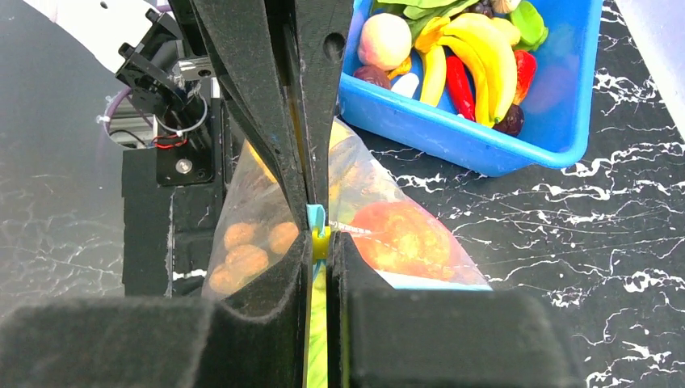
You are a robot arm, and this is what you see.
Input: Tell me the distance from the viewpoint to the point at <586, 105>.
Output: Roughly 39.4 cm.
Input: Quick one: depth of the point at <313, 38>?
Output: Roughly 11.5 cm.
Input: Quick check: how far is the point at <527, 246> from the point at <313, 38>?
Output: Roughly 45.3 cm.
